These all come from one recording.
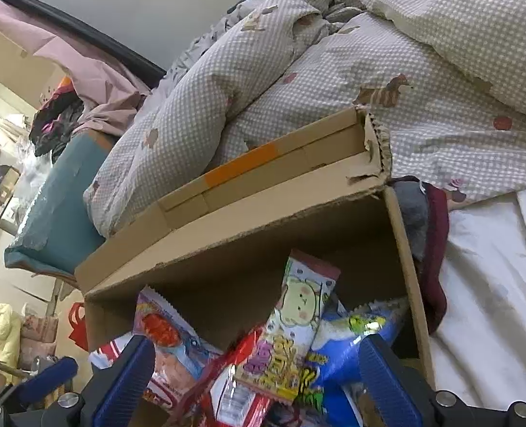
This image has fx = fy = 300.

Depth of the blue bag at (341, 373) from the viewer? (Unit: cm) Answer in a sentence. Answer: Looking through the camera, the blue bag at (341, 373) is about 13.7 centimeters away.
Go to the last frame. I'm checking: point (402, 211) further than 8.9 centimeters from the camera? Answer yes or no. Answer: Yes.
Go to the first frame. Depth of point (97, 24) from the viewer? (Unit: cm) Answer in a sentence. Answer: The depth at point (97, 24) is 107.8 centimeters.
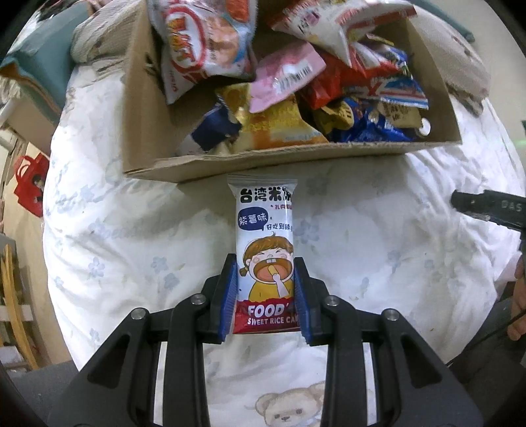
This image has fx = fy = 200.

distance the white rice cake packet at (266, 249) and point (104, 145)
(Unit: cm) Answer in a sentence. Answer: Taking depth into account, the white rice cake packet at (266, 249) and point (104, 145) are 23.8 centimeters apart.
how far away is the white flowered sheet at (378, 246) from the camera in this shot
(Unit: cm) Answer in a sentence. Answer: The z-distance from the camera to the white flowered sheet at (378, 246) is 17.0 centimeters.
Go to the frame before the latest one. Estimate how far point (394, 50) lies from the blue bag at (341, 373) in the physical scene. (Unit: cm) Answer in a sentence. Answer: Taking depth into account, the blue bag at (341, 373) and point (394, 50) are 37.2 centimeters apart.
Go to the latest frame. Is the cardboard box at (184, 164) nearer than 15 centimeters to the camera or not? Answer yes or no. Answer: Yes.
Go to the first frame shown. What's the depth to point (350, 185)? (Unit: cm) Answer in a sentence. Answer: The camera is separated from point (350, 185) by 16.3 centimeters.
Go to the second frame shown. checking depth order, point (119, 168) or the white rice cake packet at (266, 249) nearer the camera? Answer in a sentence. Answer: Between the white rice cake packet at (266, 249) and point (119, 168), the nearer to the camera turns out to be the white rice cake packet at (266, 249).
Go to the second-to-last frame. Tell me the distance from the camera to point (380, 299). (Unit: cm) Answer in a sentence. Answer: The camera sees point (380, 299) at a depth of 21.6 centimeters.
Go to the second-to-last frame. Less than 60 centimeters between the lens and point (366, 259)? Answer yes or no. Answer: Yes.
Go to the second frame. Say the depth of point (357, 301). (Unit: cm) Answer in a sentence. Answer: The camera sees point (357, 301) at a depth of 15.4 centimeters.
